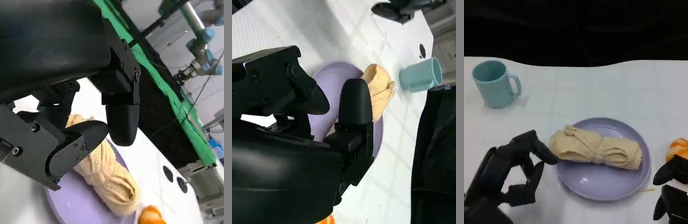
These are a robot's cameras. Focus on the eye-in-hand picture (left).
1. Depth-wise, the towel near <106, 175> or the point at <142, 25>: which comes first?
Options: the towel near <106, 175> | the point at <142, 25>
the towel near <106, 175>
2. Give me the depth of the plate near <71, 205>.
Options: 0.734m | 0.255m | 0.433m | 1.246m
0.255m
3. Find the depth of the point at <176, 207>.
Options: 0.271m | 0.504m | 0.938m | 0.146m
0.504m
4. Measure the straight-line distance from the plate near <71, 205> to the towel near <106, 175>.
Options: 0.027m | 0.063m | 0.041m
0.063m
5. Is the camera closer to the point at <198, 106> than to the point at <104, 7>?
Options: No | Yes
No
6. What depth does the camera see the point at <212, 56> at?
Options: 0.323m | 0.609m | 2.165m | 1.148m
1.148m
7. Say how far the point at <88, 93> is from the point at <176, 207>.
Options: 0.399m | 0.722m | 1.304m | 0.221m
0.399m
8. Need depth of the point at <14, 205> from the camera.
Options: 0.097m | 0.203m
0.203m
